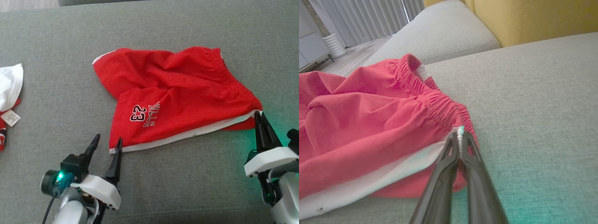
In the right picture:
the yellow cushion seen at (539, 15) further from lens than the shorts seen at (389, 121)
yes

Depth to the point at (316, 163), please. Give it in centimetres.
11.5 centimeters

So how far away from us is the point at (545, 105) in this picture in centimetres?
15.6 centimeters

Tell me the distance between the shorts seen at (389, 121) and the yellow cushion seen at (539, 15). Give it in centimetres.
47.5 centimeters

